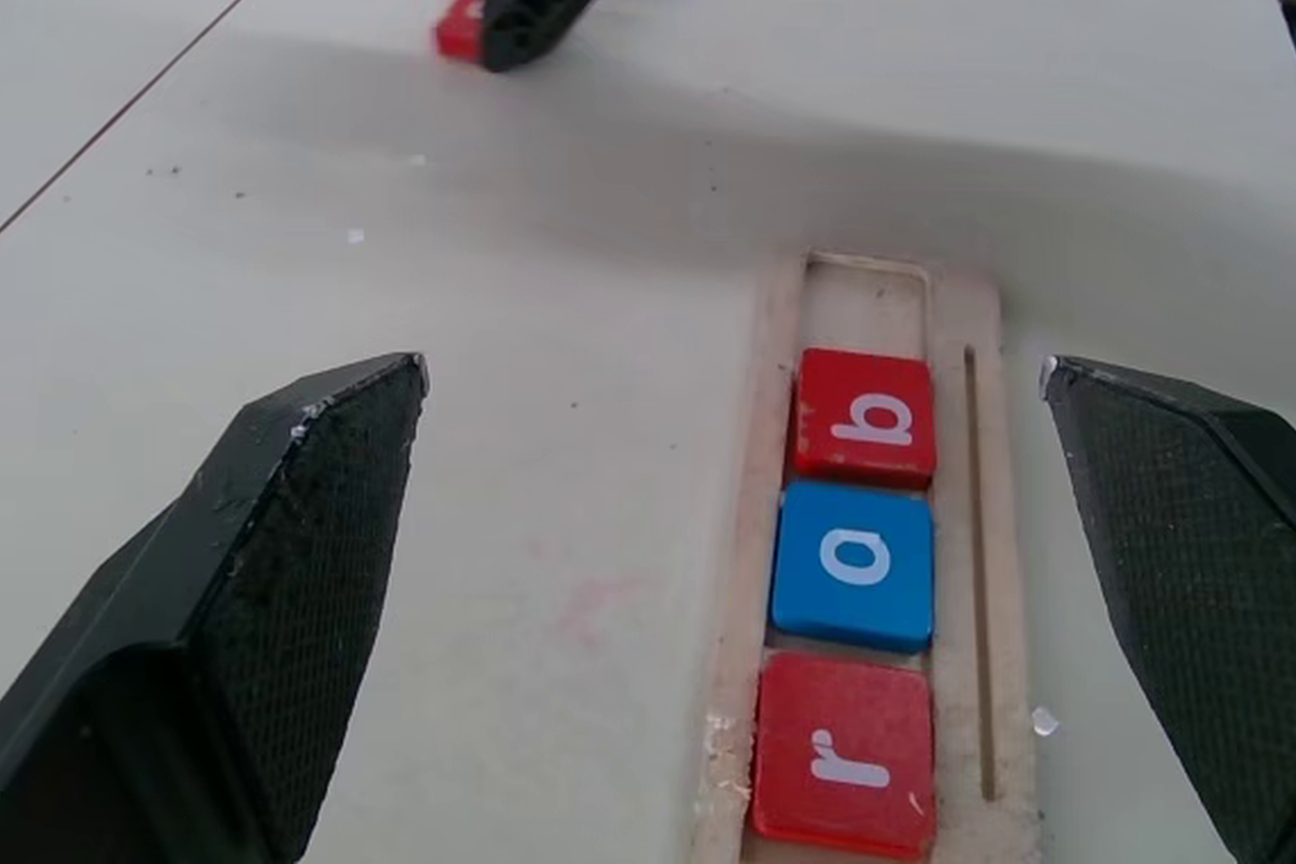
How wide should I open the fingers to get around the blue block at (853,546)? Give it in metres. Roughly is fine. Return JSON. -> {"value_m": 0.03}
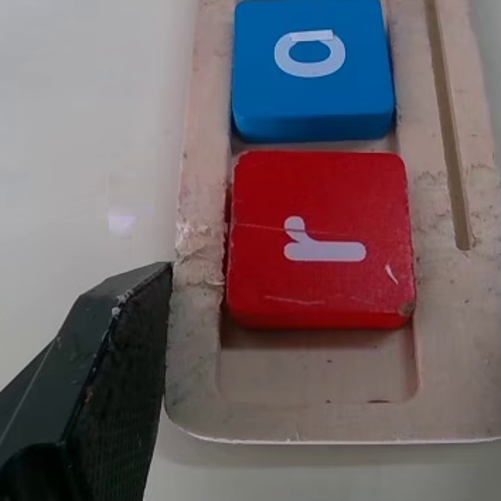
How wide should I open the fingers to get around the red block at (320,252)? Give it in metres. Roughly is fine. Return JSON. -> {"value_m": 0.03}
